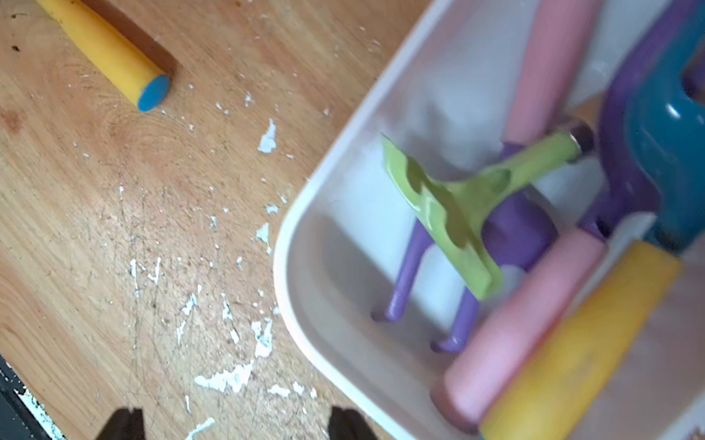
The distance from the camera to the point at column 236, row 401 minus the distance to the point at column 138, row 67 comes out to forty millimetres.
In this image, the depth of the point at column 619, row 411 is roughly two hundred seventeen millimetres.
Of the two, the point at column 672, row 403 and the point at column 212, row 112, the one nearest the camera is the point at column 672, row 403.
